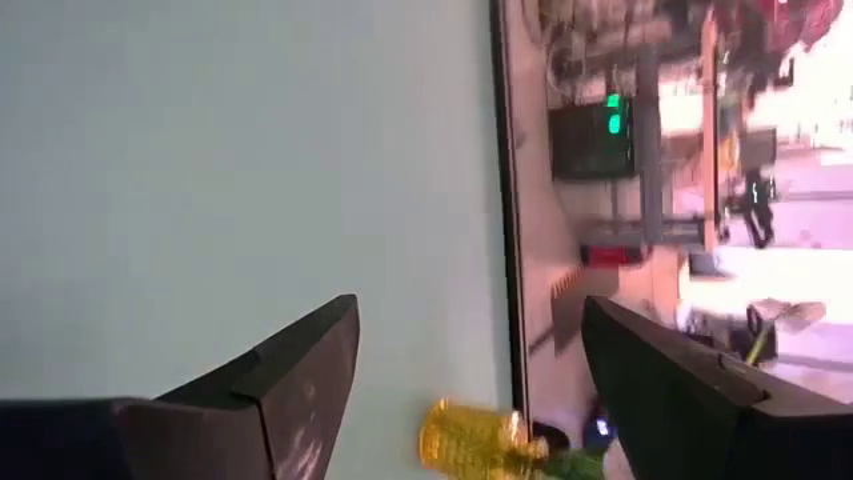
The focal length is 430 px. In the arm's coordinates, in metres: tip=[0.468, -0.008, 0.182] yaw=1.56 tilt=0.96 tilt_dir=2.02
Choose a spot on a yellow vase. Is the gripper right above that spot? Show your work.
Yellow vase: pixel (475, 447)
Going straight down, the gripper lands at: (179, 280)
Gap right in the picture ≈ 0.218 m
Gap up in the picture ≈ -0.151 m
Picture right, in the arm's axes = (cos(yaw), sin(yaw)) = (cos(1.56), sin(1.56)) = (0.011, 1.000)
Picture up, in the arm's axes = (-sin(yaw), cos(yaw)) = (-1.000, 0.011)
Move = gap right * picture right + gap up * picture up = 0.218 * (0.011, 1.000) + (-0.151) * (-1.000, 0.011) = (0.153, 0.216) m
New position = tip + move = (0.468, -0.008) + (0.153, 0.216) = (0.621, 0.208) m
Distance to move = sqrt(0.153^2 + 0.216^2) = 0.265 m
Lined up (within 0.02 m)? 0.265 >= 0.02, so no
